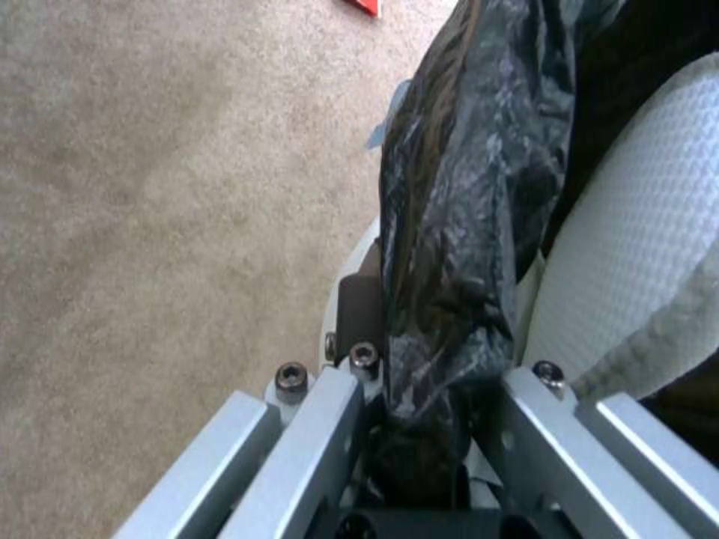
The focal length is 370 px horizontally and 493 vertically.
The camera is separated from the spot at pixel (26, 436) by 0.34m.
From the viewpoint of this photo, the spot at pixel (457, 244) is 0.08m away.
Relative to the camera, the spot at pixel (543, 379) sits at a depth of 0.09m.
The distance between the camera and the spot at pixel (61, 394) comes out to 0.35m.
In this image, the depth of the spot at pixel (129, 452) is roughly 0.36m.
